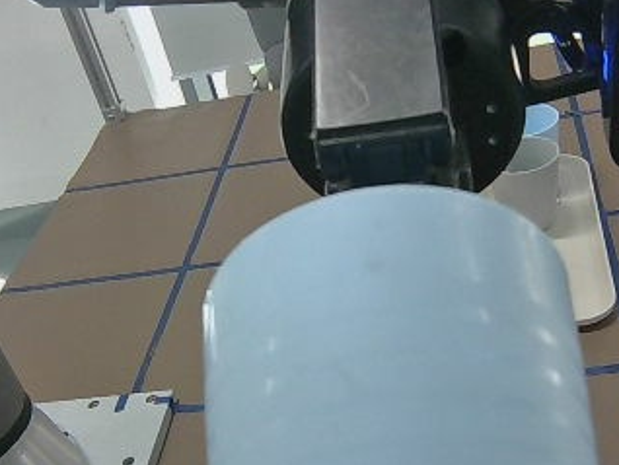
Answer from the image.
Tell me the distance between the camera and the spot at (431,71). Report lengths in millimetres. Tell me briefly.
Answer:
It's about 187 mm away.
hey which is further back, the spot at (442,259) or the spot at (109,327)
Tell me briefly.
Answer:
the spot at (109,327)
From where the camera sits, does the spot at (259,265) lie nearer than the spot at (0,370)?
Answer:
Yes
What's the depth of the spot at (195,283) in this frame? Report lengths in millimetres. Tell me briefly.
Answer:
About 1047 mm.
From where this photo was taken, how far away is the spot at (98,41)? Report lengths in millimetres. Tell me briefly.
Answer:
1441 mm from the camera.
